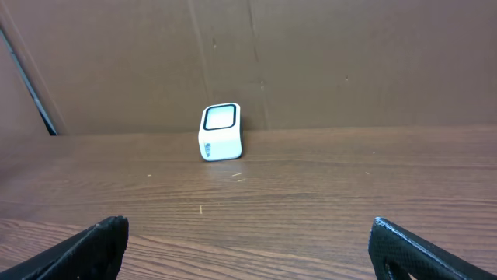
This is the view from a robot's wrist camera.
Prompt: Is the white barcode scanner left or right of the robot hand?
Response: Left.

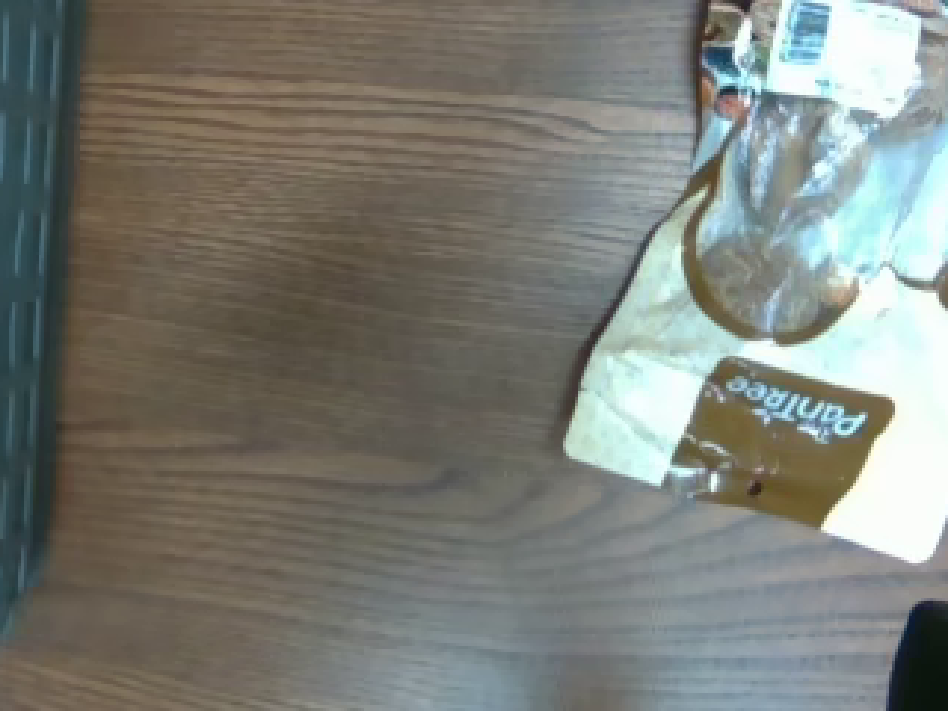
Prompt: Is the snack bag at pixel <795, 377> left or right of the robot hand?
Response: Right.

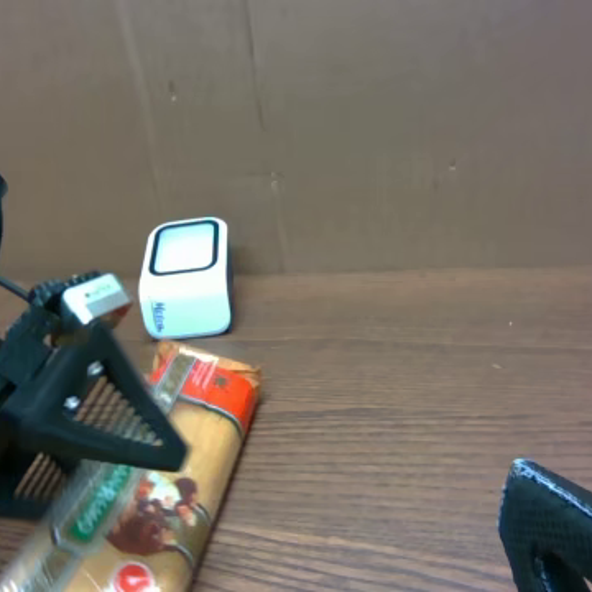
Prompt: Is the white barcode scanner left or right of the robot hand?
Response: Left.

